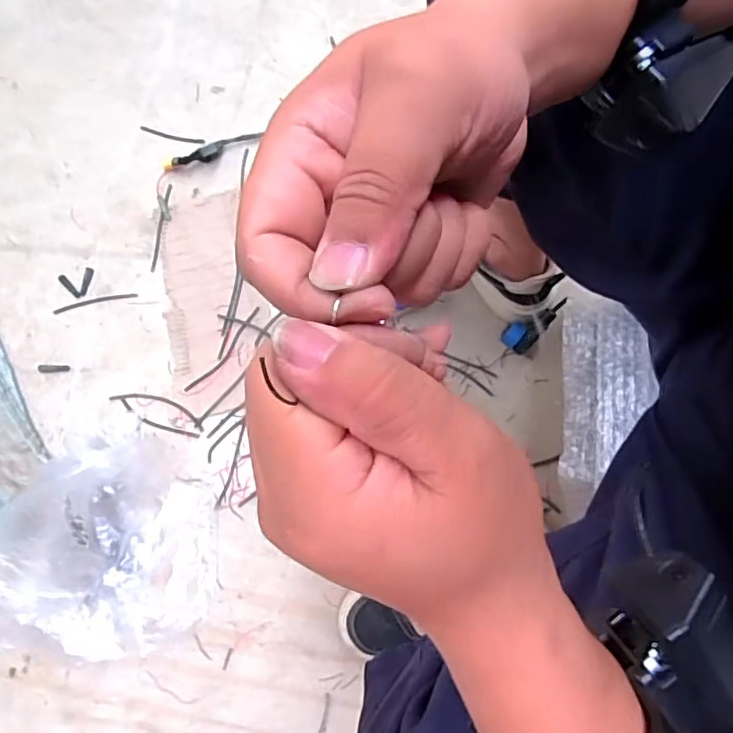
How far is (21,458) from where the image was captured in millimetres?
736

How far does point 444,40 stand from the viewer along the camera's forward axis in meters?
0.148

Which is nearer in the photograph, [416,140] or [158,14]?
[416,140]

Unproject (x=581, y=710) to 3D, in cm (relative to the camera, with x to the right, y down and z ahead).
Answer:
(6.4, 10.3, 17.0)

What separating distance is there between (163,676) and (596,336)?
25.23 inches

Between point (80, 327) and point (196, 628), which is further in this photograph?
point (80, 327)

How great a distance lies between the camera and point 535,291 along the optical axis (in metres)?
0.671

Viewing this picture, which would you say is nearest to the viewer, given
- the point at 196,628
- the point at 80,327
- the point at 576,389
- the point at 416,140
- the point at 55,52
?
the point at 416,140

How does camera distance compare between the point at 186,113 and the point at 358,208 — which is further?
the point at 186,113

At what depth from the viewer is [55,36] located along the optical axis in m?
0.855

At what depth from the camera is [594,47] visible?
0.217 meters

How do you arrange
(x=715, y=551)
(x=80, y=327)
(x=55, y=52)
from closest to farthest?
(x=715, y=551) < (x=80, y=327) < (x=55, y=52)

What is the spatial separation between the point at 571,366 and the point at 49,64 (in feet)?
2.812

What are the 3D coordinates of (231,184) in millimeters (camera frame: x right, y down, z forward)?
(-189, -254, 793)

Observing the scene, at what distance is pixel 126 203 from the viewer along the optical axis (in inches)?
31.44

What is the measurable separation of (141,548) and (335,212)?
0.655 m

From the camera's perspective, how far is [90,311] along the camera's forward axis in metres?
0.771

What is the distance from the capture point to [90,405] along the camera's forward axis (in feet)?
2.442

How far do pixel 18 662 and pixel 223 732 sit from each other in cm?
26.7

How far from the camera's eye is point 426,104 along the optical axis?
144 millimetres

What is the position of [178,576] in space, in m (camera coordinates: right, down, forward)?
(-0.231, 0.258, 0.699)

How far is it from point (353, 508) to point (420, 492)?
0.017m

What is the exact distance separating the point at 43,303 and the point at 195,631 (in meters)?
0.479
